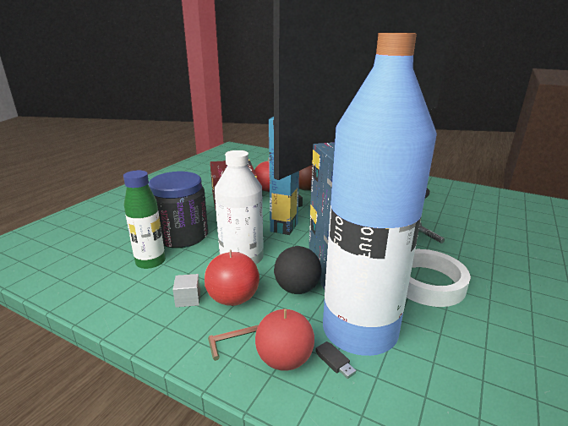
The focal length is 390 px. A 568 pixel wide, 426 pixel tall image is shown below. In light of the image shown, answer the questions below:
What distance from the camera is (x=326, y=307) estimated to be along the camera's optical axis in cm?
42.4

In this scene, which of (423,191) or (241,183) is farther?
(241,183)

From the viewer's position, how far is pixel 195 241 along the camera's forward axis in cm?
60.2

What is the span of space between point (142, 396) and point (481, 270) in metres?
1.014

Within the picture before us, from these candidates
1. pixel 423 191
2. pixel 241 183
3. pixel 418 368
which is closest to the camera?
pixel 423 191

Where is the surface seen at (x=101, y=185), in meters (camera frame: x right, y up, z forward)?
(-1.209, 0.181, 2.557)

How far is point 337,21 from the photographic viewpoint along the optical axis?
1.633ft

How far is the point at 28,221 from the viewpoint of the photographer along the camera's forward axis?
82.46 inches

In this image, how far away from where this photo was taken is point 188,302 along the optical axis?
1.562 feet

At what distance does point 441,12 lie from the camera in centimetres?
77.8

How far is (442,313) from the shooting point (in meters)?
0.471

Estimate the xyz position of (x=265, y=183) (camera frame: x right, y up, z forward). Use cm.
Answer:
(-3.6, 5.8, 77.0)

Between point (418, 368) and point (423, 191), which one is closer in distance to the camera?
point (423, 191)

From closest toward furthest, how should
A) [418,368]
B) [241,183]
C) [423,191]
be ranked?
1. [423,191]
2. [418,368]
3. [241,183]

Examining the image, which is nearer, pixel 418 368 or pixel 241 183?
pixel 418 368

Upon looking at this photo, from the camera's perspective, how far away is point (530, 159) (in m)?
2.055

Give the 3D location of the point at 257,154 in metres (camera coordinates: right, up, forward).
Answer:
(-0.071, 0.156, 1.027)

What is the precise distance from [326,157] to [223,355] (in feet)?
0.809

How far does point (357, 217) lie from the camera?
1.133 feet

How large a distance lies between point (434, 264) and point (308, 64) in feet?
1.073

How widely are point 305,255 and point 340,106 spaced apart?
23.2 centimetres

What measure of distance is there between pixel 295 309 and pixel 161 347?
0.159 m

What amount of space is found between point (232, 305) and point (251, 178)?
0.167m
